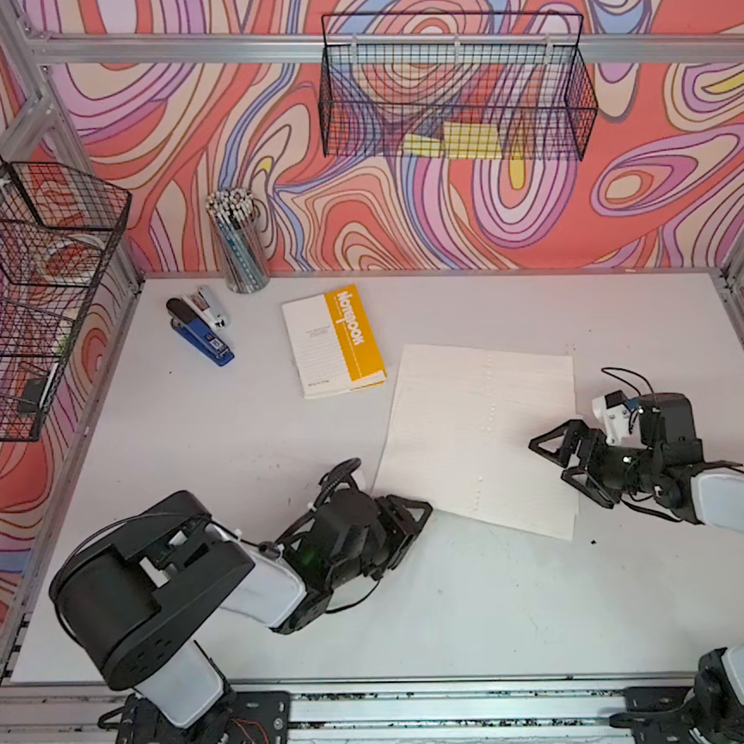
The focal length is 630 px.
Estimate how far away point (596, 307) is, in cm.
118.0
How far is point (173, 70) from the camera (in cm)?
95.3
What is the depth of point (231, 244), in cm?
110.8
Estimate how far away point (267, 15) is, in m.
0.896
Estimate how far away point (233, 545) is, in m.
0.506
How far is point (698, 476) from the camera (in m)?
0.666
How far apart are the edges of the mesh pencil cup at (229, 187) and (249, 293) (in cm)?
20.0
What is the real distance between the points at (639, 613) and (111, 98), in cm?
107.1
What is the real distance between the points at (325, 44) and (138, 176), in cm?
42.7
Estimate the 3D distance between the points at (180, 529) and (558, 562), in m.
0.566
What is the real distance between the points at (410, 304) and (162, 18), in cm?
61.3
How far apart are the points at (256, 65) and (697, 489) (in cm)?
83.3
